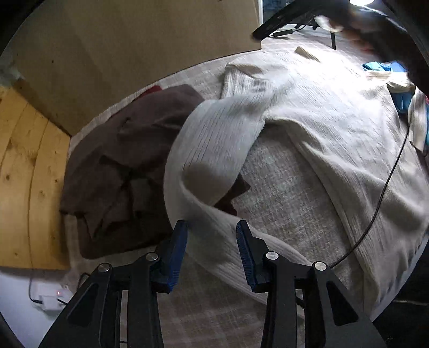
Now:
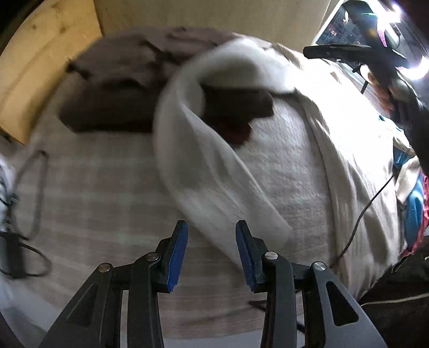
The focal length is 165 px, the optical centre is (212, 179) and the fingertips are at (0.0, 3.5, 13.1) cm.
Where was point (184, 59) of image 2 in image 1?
[151, 168]
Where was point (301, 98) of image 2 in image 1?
[277, 122]
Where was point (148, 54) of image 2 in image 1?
[113, 175]
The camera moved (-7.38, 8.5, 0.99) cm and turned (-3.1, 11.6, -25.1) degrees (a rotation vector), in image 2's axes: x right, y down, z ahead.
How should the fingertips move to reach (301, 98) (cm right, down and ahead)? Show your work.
Match in image 1: (277, 122)
Lens distortion: too large to triangulate
Depth ≈ 23.8 cm
Right of the camera ≈ 15.9 cm
Down from the camera ≈ -14.6 cm
Offset = (right, down, depth) - fingertips = (15.9, -14.6, 23.8) - (0.0, 3.5, 13.1) = (15.9, -18.1, 10.7) cm
Between the fingers? no
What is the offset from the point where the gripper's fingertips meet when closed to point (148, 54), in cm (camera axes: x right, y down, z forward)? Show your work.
Match in image 1: (113, 175)
Lens distortion: significant, but it mostly cancels in the depth
Without the rotation = (113, 175) rotated by (3.1, -11.6, 25.1) degrees = (76, 108)
Shift in x = 76 - 148 = -72 px
Pixels from centre = 76 - 212 = -136 px
Depth = (focal length · move right - pixels from centre · move ahead) / shift = (165 · (-7.38) - (-136) · 0.99) / (-72) = (-1217.7 - (-134.64)) / (-72) = -1083.06 / (-72) = 15.0 cm
Right of the camera ≈ -8.1 cm
Down from the camera ≈ -15.8 cm
Offset = (right, down, depth) - fingertips = (-8.1, -15.8, 15.0) - (0.0, 3.5, 13.1) = (-8.1, -19.3, 1.9) cm
Between the fingers? no
